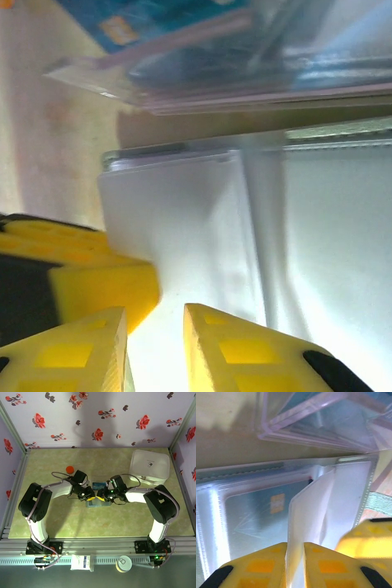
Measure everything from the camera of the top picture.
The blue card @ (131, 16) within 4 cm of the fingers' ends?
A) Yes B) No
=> B
